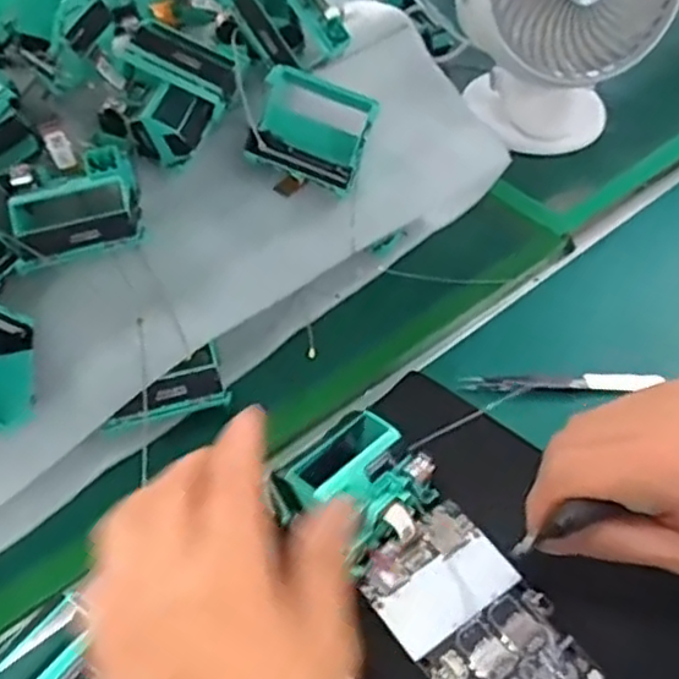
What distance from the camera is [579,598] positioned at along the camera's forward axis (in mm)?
379

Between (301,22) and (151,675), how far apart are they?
400 millimetres

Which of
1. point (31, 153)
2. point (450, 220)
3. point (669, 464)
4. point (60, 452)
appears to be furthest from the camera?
point (450, 220)

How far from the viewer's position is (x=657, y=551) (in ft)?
1.058

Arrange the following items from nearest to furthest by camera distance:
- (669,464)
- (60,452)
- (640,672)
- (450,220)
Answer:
(669,464), (640,672), (60,452), (450,220)

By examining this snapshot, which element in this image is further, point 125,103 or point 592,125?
point 592,125

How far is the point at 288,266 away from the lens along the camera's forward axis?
0.469 metres

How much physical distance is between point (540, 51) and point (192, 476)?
0.392m

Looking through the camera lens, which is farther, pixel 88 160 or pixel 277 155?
pixel 277 155

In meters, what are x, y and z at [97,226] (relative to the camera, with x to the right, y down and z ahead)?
(-0.129, -0.061, 0.429)

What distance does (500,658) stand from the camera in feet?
1.194

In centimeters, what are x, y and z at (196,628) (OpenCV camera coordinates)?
(-4.5, 9.1, 25.6)

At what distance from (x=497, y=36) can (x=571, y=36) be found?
2.13 inches

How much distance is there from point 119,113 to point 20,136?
0.058 meters

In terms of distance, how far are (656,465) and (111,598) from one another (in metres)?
0.203

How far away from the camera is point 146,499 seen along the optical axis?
0.304 metres

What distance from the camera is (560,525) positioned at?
31.4 centimetres

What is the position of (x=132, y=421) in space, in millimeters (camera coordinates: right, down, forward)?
(-106, 42, 414)

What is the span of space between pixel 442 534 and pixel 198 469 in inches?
5.87

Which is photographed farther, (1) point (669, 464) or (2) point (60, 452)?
(2) point (60, 452)

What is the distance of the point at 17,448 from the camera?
0.408 metres

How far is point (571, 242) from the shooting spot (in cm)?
56.3

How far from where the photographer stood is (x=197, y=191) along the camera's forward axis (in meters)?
0.477
